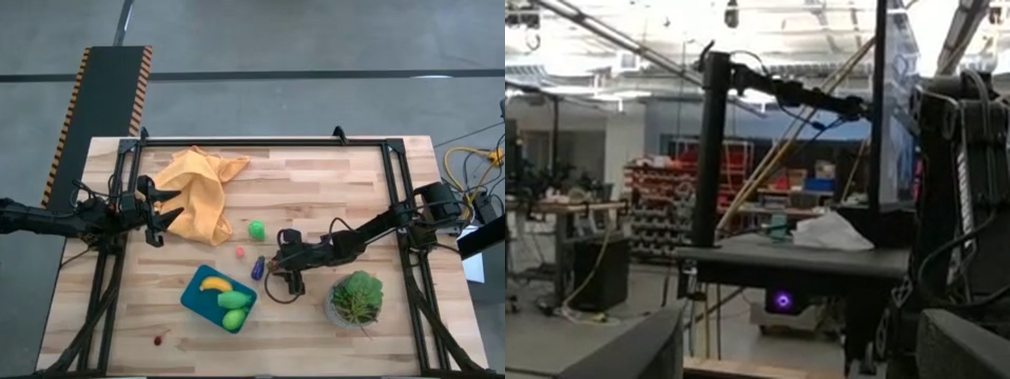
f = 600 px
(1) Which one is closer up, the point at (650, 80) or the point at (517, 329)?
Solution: point at (517, 329)
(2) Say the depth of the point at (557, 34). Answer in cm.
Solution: 506
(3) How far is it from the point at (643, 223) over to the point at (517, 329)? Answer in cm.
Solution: 136
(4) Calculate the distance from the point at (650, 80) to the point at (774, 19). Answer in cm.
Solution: 117
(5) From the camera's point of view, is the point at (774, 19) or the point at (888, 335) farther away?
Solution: point at (774, 19)
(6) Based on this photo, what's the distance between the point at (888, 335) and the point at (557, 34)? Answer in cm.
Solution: 493
